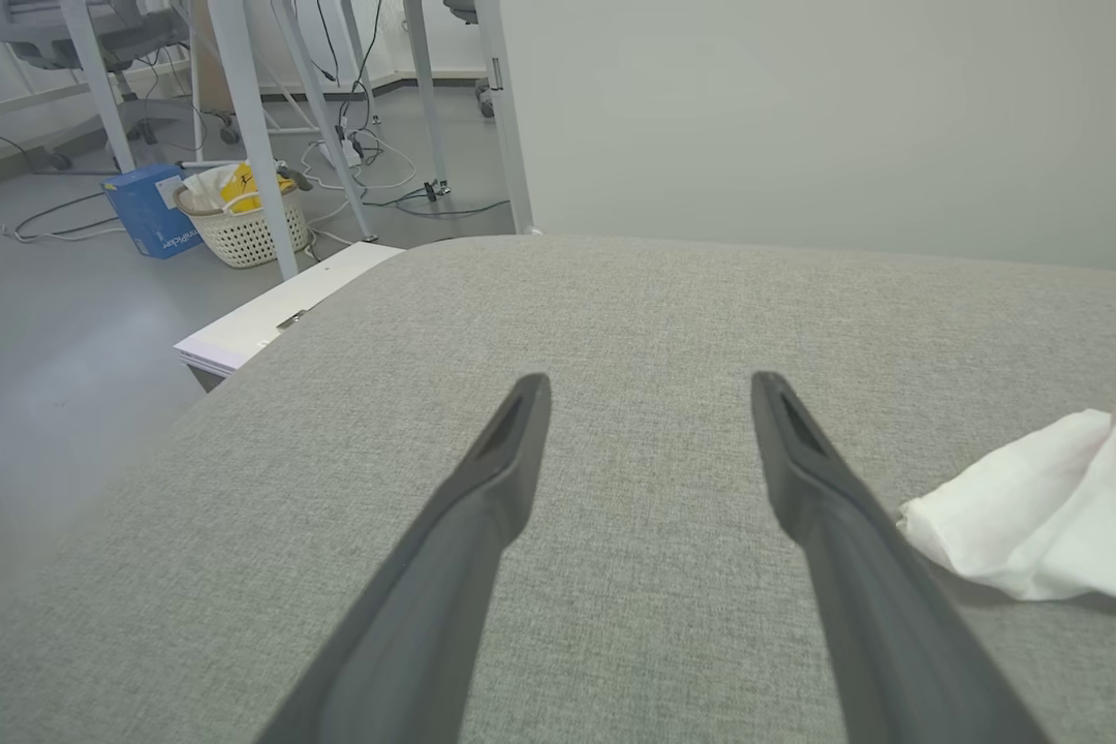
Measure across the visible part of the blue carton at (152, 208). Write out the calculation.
True span ≈ 21.8 cm
Endpoints: (139, 169), (170, 256)
Span in the image = √((170 - 139)² + (256 - 169)²) = 92 px
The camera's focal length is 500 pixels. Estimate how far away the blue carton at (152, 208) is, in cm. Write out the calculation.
Distance from the camera = focal length × true span / span in the image = 500 × 21.8 / 92 = 118.5 cm
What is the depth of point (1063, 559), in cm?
16.2
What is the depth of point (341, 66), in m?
2.17
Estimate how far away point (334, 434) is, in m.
0.25
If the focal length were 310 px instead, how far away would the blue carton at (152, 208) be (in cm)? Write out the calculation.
Distance from the camera = focal length × true span / span in the image = 310 × 21.8 / 92 = 73.5 cm
